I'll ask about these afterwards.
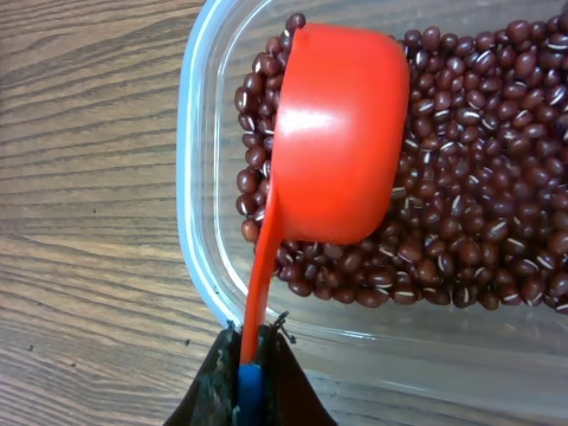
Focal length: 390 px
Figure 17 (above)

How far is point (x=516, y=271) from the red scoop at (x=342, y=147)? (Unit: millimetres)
Straight line: 73 millimeters.
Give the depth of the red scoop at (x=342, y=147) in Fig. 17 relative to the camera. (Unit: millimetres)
It's roughly 92 millimeters from the lens.
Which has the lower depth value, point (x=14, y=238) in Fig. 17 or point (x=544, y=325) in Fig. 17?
Point (x=544, y=325) in Fig. 17, I think.
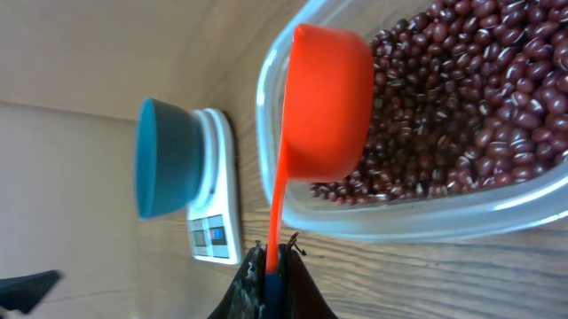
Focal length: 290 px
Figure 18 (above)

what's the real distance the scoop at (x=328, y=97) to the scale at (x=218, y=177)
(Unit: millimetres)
Roughly 297 millimeters in a straight line.
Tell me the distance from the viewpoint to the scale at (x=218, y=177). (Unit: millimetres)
The scale at (x=218, y=177) sits about 371 millimeters away.
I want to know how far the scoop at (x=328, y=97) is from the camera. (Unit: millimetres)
Its depth is about 95 millimeters.
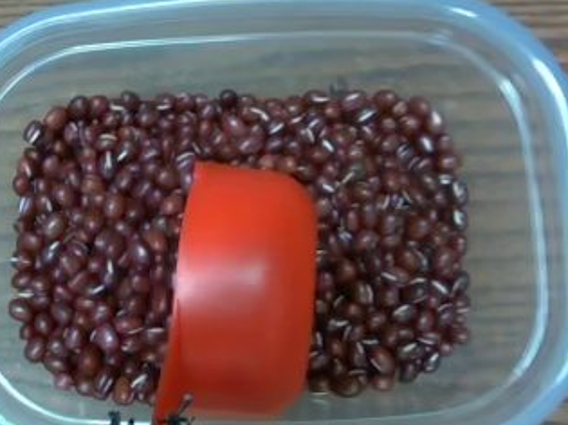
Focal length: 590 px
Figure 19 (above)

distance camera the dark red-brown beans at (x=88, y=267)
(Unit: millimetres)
I'd say 158 millimeters.
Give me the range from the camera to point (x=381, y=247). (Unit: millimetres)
Approximately 178 millimeters.
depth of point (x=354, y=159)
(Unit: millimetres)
Maybe 180 millimeters.
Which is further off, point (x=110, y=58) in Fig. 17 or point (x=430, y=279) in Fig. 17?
Point (x=110, y=58) in Fig. 17 is further.
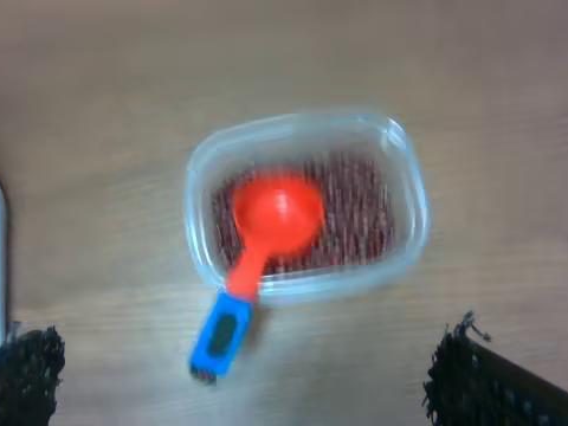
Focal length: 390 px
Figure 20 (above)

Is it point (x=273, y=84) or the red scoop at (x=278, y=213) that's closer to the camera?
The red scoop at (x=278, y=213) is nearer the lens.
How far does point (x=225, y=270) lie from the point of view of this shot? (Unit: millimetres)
About 273 millimeters from the camera.
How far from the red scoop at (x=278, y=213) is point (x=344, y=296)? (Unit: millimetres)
They're about 87 millimeters apart.
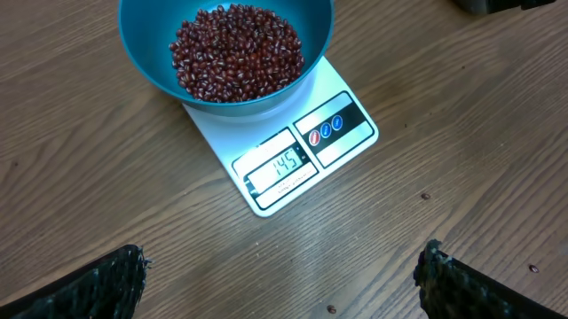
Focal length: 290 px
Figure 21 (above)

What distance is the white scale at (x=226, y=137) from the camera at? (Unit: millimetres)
Somewhere near 283 millimeters.
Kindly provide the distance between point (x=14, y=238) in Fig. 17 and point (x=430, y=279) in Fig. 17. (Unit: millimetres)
The distance is about 231 millimeters.
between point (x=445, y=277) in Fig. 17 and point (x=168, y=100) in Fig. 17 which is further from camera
Point (x=168, y=100) in Fig. 17 is further away.
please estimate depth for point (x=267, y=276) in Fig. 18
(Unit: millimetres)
Point (x=267, y=276) in Fig. 18 sits about 72 millimeters away.
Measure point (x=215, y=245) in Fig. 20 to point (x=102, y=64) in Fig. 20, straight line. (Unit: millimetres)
I'd say 236 millimeters.
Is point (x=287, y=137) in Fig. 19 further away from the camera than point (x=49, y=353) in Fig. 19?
Yes.
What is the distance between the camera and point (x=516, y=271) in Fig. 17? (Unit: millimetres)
It's 122 millimeters away.
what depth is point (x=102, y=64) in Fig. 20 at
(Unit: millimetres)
370 millimeters from the camera.
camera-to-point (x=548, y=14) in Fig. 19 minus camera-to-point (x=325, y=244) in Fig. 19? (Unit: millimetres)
Point (x=548, y=14) in Fig. 19 sits 69 millimeters further back.
